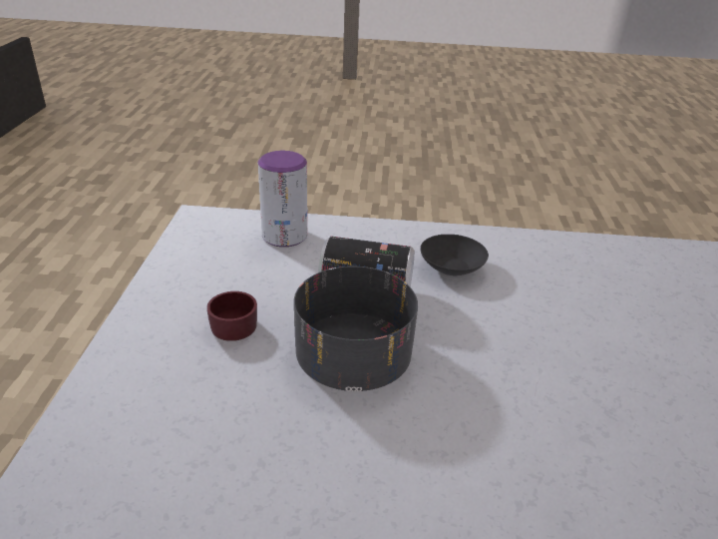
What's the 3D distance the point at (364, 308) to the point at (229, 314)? approximately 16.1 centimeters
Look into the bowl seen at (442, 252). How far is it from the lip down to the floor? approximately 2.4 centimeters
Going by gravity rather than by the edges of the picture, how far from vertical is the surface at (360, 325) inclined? approximately 90°
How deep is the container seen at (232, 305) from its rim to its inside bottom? approximately 2.4 centimeters
